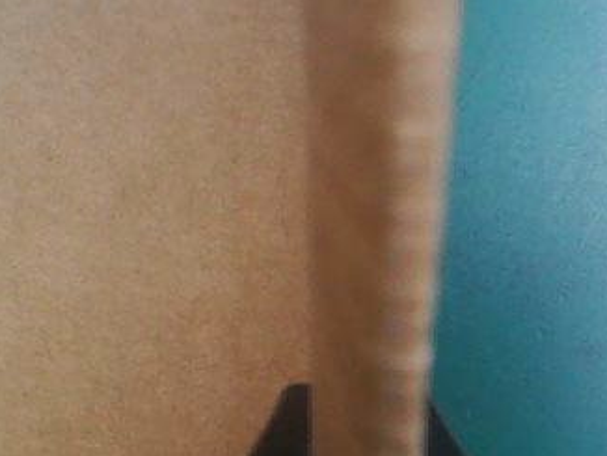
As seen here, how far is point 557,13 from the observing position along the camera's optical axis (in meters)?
0.38

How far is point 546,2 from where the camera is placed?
380 mm

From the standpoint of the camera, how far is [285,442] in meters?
0.10

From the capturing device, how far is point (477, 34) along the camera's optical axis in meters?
0.39

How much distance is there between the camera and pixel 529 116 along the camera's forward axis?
37.3 cm

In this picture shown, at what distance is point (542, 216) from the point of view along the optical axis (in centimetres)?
36.3

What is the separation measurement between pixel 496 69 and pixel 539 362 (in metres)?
0.12

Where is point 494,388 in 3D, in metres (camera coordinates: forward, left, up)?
(0.356, -0.074, -0.062)

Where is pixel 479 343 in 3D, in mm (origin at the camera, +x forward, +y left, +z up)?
(361, -70, -46)

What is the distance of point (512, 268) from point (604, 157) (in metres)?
0.06

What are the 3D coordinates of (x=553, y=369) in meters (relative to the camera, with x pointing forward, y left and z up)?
(0.350, -0.096, -0.054)

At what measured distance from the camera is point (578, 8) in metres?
0.38

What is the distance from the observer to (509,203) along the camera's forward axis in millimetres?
369

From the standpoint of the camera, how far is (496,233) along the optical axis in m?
0.37
